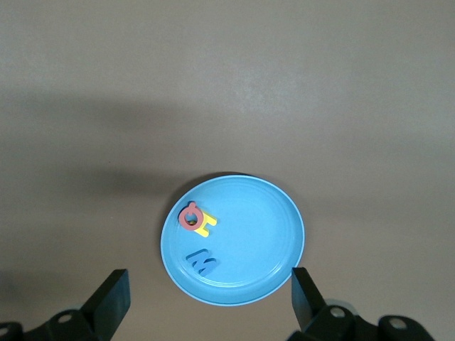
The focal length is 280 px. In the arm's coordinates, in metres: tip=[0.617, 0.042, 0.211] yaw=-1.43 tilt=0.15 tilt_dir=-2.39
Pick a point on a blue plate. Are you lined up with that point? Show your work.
Blue plate: pixel (234, 266)
Spot straight below the gripper: (205, 181)
Gap right in the image ~ 0.038 m
Gap up in the image ~ -0.136 m
Image right, in the arm's axes = (cos(yaw), sin(yaw)) = (cos(-1.43), sin(-1.43)) = (0.140, -0.990)
Image up, in the arm's axes = (-sin(yaw), cos(yaw)) = (0.990, 0.140)
Move = gap right * image right + gap up * image up = 0.038 * (0.140, -0.990) + (-0.136) * (0.990, 0.140) = (-0.129, -0.057) m
New position = tip + move = (0.617, 0.042) + (-0.129, -0.057) = (0.488, -0.015) m
Length of the move = sqrt((-0.129)**2 + (-0.057)**2) = 0.141 m
Lined up (within 0.02 m)? 0.141 >= 0.02, so no
